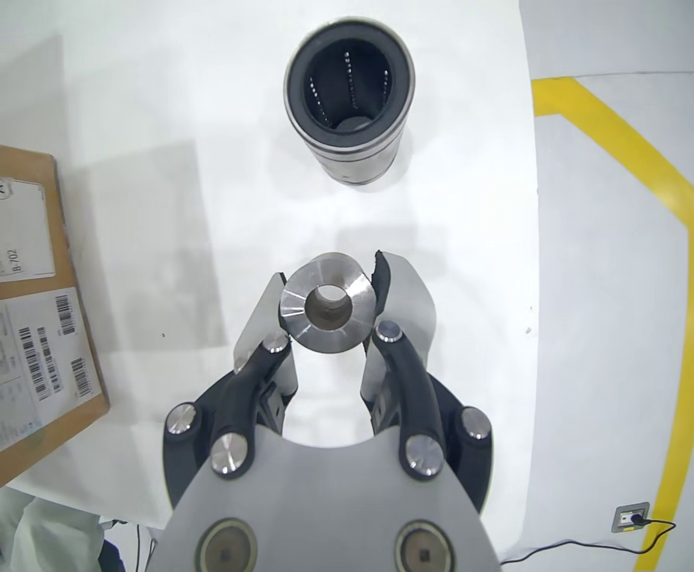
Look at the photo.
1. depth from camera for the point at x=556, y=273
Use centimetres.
68.9
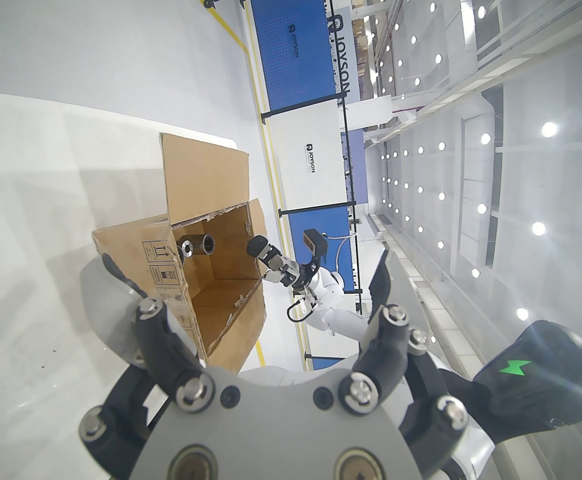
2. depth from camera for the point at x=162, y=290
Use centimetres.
33.5
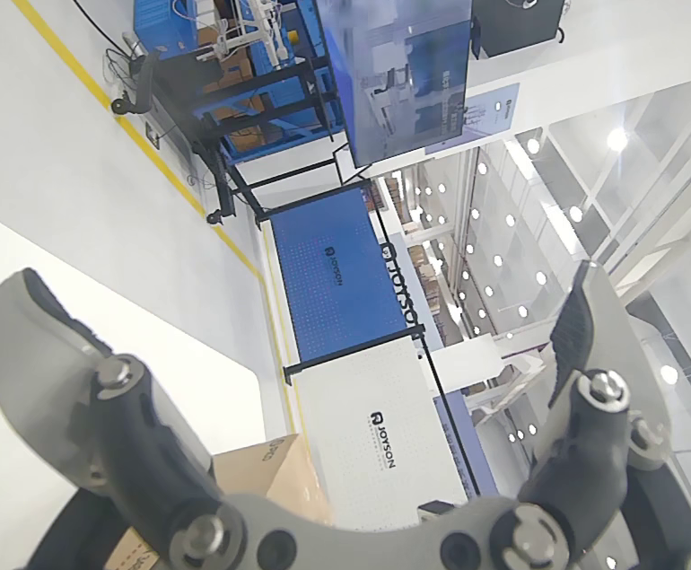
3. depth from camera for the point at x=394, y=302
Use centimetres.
358.7
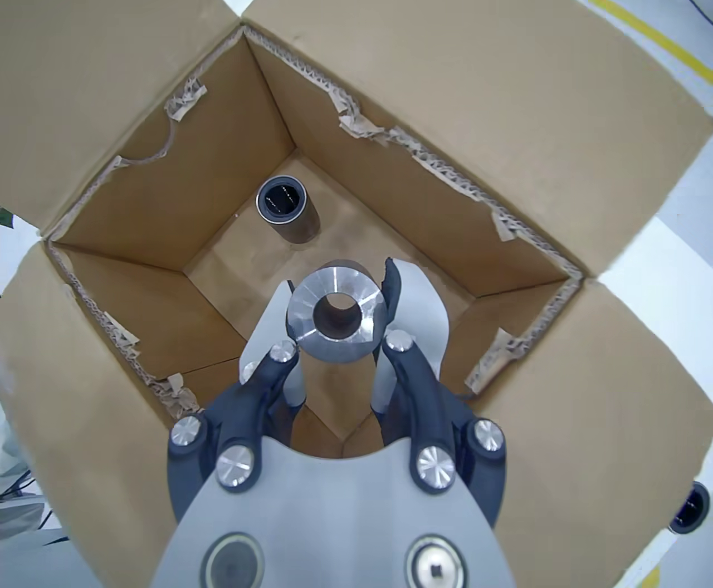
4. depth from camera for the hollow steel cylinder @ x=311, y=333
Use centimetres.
9.8
